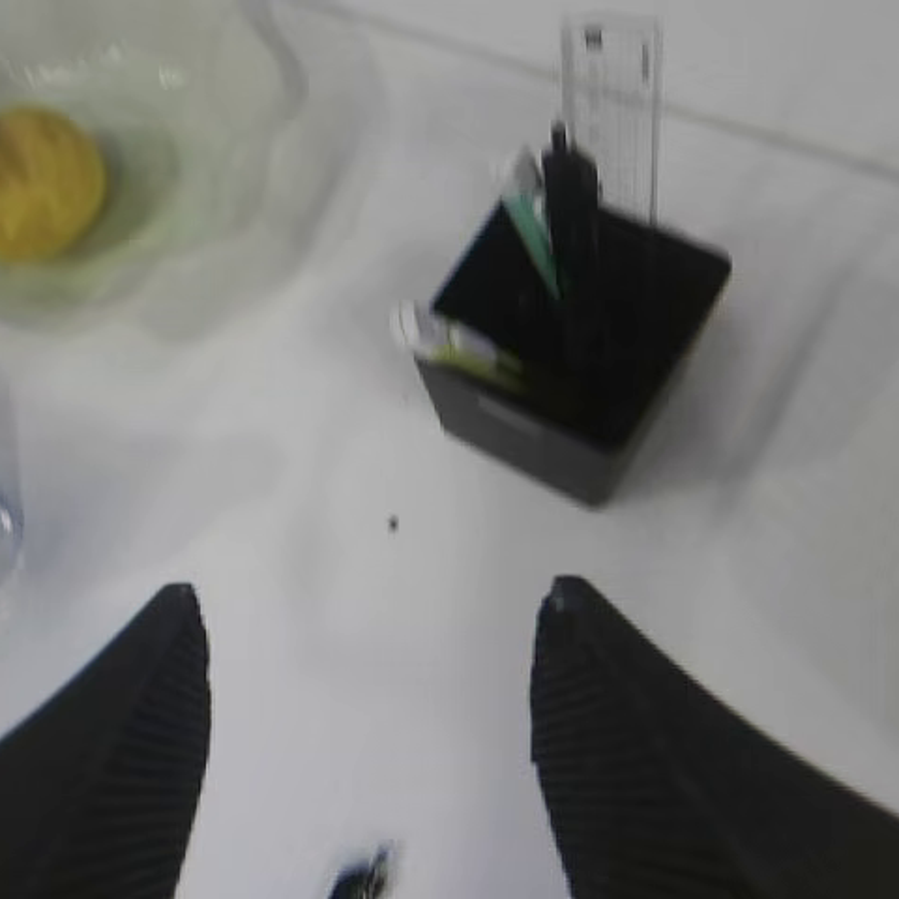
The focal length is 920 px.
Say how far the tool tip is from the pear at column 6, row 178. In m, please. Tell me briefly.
My estimate: 0.340 metres.
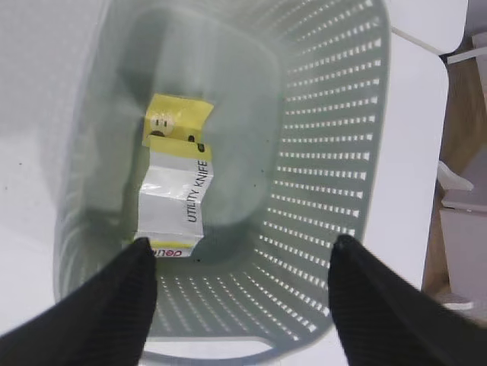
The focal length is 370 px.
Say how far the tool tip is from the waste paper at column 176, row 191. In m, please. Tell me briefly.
My estimate: 0.108 metres.
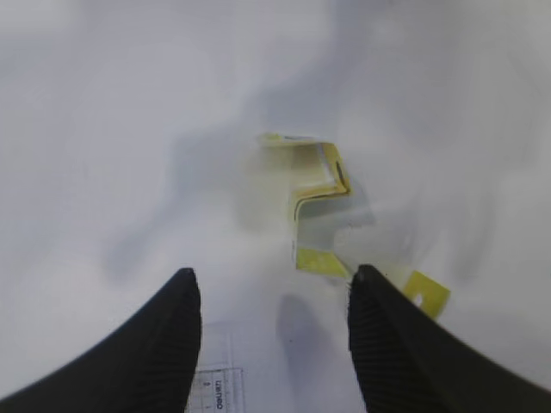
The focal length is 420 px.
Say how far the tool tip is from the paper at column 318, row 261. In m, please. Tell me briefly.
My estimate: 0.072 metres.
